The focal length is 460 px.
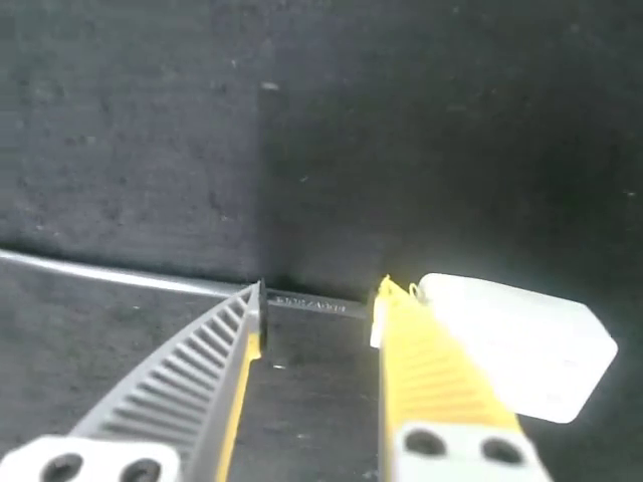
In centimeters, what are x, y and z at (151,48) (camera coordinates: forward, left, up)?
(9.9, 3.4, 4.0)

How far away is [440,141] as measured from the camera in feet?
0.37

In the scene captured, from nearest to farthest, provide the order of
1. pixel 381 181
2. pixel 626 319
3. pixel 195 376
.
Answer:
1. pixel 195 376
2. pixel 381 181
3. pixel 626 319

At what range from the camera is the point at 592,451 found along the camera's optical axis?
0.543 ft

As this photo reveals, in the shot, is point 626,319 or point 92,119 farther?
point 626,319

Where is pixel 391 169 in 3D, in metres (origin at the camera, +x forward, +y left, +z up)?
(0.114, -0.020, 0.016)

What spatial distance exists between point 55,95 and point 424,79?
0.08 metres

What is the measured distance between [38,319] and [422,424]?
10.9 centimetres

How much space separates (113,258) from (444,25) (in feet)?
0.33

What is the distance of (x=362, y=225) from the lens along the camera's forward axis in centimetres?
12.1

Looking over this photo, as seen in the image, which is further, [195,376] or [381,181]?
[381,181]

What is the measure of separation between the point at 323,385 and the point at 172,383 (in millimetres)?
66

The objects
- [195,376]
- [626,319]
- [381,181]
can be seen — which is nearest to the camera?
[195,376]

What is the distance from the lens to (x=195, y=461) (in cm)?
7.4

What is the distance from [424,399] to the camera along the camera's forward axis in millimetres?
84

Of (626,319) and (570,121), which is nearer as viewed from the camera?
(570,121)

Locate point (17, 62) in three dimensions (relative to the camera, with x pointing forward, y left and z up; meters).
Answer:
(0.099, 0.063, 0.037)

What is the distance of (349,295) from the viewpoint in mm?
131

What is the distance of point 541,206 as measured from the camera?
0.12 m

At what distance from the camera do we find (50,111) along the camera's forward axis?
0.342ft

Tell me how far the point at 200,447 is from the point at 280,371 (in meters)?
0.07

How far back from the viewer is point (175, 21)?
0.10 meters

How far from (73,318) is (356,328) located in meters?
0.08
